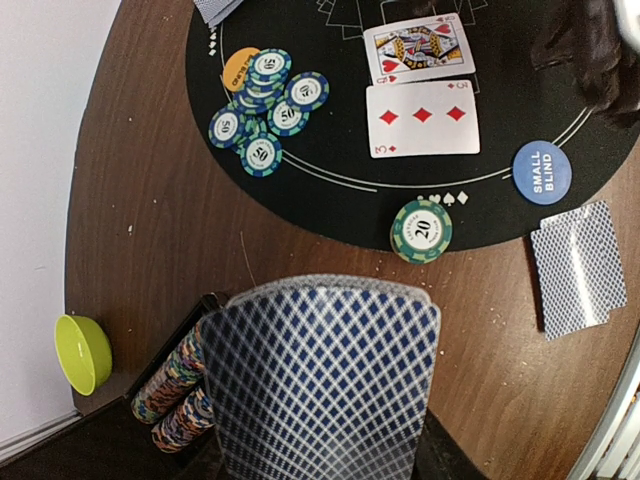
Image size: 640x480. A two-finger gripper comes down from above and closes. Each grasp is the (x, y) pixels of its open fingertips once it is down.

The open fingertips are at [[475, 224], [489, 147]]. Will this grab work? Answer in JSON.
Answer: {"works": false, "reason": "misses"}

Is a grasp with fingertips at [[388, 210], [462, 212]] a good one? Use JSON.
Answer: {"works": true}

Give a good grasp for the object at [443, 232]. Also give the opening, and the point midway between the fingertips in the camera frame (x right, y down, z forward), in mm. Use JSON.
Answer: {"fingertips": [[412, 189], [432, 272]], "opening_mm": 63, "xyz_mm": [69, -14, 242]}

